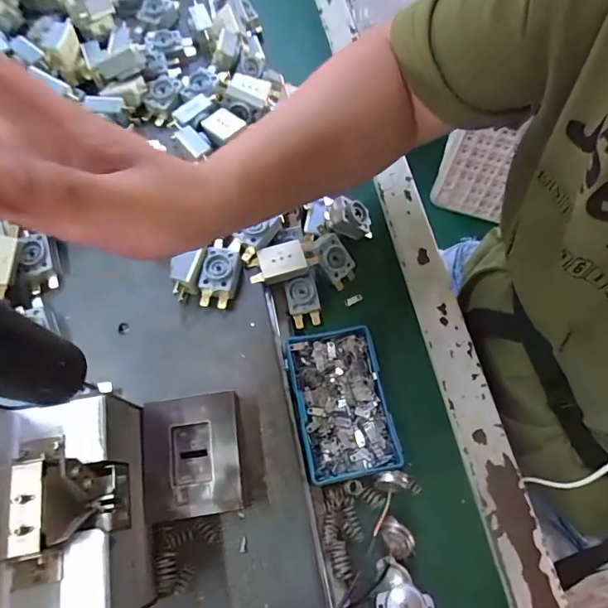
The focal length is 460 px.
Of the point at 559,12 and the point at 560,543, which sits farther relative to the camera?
the point at 560,543

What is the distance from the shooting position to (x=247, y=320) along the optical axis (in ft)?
1.240

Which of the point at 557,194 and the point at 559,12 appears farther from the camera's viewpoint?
the point at 557,194

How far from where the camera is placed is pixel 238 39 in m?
0.483

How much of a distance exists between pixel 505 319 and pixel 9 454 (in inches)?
15.10

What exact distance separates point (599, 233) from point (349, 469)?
0.233 m

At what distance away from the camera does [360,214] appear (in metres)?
0.423

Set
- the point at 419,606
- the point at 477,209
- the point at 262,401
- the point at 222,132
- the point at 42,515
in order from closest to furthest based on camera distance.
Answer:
the point at 42,515, the point at 419,606, the point at 262,401, the point at 222,132, the point at 477,209

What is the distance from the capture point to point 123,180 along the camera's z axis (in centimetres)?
17.8

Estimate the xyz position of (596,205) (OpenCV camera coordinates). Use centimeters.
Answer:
(16.8, -5.7, 26.4)

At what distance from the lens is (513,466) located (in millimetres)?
360

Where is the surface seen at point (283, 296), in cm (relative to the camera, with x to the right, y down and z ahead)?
(-1.8, -0.6, 40.5)

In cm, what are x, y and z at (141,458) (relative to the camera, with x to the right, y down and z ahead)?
(-11.4, 10.8, 32.3)

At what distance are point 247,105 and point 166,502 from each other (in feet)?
1.128

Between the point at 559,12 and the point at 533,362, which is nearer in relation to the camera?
the point at 559,12

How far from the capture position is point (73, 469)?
25.2 centimetres

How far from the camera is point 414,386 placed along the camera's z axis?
1.363ft

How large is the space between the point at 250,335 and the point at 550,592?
0.936 feet

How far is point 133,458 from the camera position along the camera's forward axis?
1.051 feet

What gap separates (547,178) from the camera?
1.016 feet

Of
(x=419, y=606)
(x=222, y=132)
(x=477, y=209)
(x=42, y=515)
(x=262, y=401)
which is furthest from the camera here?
(x=477, y=209)

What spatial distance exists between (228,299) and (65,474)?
0.174 m

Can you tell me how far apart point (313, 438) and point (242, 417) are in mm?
59
